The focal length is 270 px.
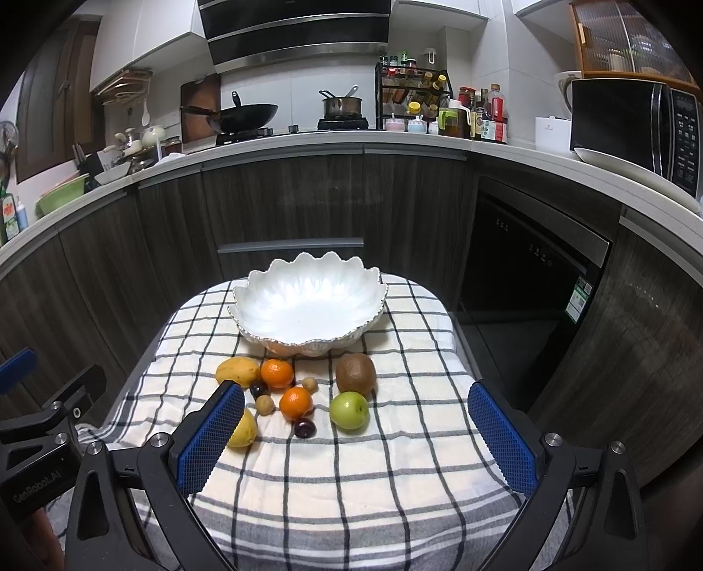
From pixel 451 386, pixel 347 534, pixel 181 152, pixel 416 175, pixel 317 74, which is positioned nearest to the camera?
pixel 347 534

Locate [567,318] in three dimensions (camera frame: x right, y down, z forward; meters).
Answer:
(0.434, 0.035, 0.432)

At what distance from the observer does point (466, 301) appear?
1022 millimetres

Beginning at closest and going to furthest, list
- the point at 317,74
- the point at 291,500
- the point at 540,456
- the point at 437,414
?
the point at 540,456
the point at 291,500
the point at 437,414
the point at 317,74

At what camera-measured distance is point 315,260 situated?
594 millimetres

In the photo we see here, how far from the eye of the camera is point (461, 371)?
399 millimetres

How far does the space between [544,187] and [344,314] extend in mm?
531

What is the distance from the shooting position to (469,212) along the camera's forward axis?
0.903 meters

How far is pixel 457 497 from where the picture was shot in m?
0.233

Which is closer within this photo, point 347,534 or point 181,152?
point 347,534

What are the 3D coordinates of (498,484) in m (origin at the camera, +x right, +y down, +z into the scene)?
(0.171, 0.219, 0.237)

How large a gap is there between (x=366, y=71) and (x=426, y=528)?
1652 mm

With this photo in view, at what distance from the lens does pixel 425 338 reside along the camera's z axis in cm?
46.7

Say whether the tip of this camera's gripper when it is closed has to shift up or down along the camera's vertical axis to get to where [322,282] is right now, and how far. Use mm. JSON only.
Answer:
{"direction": "up", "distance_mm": 78}

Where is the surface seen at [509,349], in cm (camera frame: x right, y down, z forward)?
(44.7, 14.0, 68.9)

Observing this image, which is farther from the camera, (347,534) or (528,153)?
(528,153)

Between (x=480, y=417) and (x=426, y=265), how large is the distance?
994 millimetres

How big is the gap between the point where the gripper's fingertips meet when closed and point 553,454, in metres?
0.095

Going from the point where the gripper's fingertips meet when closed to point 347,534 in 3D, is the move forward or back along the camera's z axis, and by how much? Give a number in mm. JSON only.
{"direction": "forward", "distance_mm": 77}

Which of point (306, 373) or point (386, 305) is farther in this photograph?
point (386, 305)

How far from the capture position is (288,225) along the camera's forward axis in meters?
0.948

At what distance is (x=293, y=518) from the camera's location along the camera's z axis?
0.219 meters

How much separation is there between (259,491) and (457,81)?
1593mm

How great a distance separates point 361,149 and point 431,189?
0.921 feet

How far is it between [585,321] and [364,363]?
16.81 inches

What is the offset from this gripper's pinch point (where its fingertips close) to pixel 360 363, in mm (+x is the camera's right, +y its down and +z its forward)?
(6, 47, 232)

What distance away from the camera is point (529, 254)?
22.30 inches
